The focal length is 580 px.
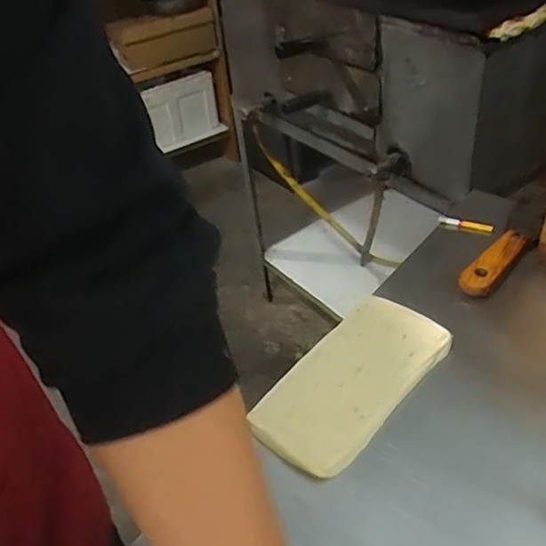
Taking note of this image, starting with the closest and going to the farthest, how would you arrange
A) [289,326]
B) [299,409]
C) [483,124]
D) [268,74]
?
[299,409]
[483,124]
[268,74]
[289,326]

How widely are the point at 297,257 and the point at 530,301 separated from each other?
1063 mm

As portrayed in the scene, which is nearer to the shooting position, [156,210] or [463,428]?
[156,210]

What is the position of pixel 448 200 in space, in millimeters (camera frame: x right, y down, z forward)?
(288, -119, 946)

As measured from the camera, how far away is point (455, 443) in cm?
58.7

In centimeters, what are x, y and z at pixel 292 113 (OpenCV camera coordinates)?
(3.8, -32.0, 115.8)

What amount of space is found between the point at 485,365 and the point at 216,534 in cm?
39.1

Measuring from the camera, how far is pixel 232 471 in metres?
0.288

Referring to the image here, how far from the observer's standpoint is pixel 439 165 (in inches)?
36.18

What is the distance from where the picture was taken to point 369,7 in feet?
2.935

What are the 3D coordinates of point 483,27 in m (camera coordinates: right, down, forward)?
(0.266, -0.311, 0.729)

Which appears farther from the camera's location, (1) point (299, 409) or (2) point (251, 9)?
(2) point (251, 9)

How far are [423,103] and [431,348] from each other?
49.9 cm

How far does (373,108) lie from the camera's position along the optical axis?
38.26 inches

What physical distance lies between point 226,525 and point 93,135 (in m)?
0.192

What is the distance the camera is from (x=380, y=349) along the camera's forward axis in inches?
20.14

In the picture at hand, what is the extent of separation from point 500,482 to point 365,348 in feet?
0.654

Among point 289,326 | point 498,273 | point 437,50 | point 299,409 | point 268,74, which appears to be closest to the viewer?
point 299,409

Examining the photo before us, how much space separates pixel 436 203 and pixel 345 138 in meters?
0.214

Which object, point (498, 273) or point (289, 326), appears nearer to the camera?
point (498, 273)

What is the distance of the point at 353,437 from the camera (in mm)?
450

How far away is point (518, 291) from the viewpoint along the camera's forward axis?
1.870 ft

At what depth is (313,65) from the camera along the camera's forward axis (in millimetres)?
1061
